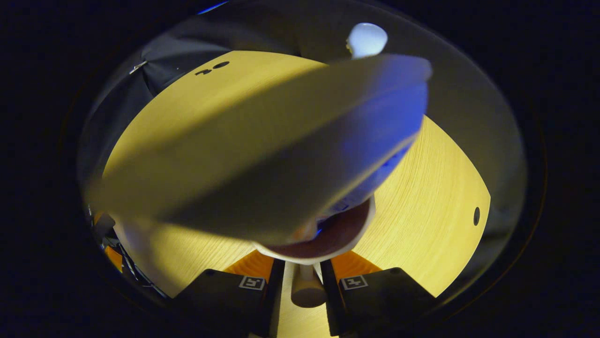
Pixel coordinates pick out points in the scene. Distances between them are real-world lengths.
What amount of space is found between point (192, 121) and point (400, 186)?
0.358 meters

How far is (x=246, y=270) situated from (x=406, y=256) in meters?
0.199

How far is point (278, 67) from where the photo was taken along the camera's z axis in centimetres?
25.1

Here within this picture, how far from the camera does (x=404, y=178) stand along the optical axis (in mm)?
173

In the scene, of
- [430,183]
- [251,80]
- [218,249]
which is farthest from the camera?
[251,80]

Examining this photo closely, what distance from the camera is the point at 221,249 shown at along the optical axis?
14.2 centimetres

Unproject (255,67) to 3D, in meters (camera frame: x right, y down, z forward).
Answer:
(-0.103, -0.272, 0.252)

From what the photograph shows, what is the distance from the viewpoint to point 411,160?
0.597 feet

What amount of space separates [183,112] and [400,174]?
1.333ft

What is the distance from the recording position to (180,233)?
5.68 inches

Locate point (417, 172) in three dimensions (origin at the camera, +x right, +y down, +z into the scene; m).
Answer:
(0.176, -0.001, 0.176)

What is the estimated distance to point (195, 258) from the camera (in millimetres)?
134

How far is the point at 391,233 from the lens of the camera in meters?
0.151

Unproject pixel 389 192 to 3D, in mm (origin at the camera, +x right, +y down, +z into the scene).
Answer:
(114, 28, 168)

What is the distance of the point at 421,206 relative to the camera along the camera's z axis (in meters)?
0.160

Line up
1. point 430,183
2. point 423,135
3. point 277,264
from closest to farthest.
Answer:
point 277,264, point 430,183, point 423,135

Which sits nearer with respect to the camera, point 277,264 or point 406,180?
point 277,264

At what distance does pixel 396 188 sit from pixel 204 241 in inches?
10.32

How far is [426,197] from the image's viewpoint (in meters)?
0.163

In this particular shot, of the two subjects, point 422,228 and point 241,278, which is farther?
point 422,228

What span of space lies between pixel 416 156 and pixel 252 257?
0.850ft

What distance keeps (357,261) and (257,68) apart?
40.4 centimetres

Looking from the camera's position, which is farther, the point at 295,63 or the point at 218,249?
the point at 295,63
